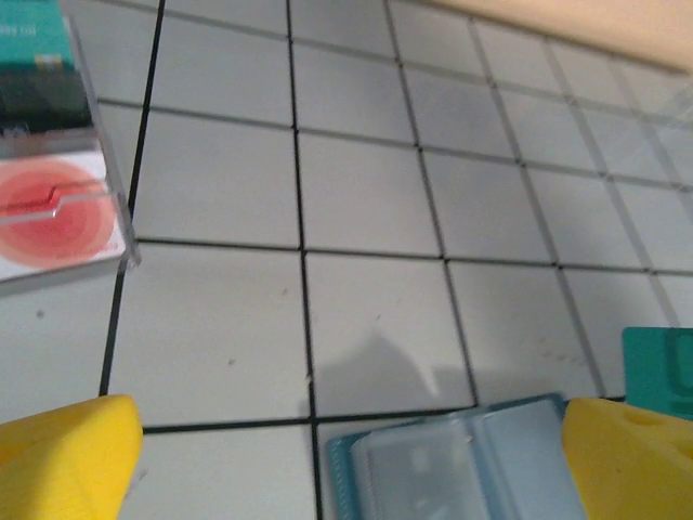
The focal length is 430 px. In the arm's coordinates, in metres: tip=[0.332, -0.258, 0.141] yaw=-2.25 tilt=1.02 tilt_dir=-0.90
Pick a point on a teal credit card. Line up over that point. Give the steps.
Teal credit card: pixel (35, 42)
Where the gripper would land: (255, 466)
Offset right in the image ≈ -0.131 m
Offset up in the image ≈ 0.169 m
Image right, in the arm's axes = (cos(yaw), sin(yaw)) = (cos(-2.25), sin(-2.25)) = (-0.628, -0.778)
Image up, in the arm's axes = (-sin(yaw), cos(yaw)) = (0.778, -0.628)
Move = offset right · image right + offset up · image up = -0.131 · (-0.628, -0.778) + 0.169 · (0.778, -0.628) = (0.214, -0.004) m
New position = tip + move = (0.332, -0.258) + (0.214, -0.004) = (0.546, -0.262) m
Length of the move = √(0.214² + (-0.004)²) = 0.214 m
Already lined up (within 0.02 m)? 0.214 ≥ 0.02, so no
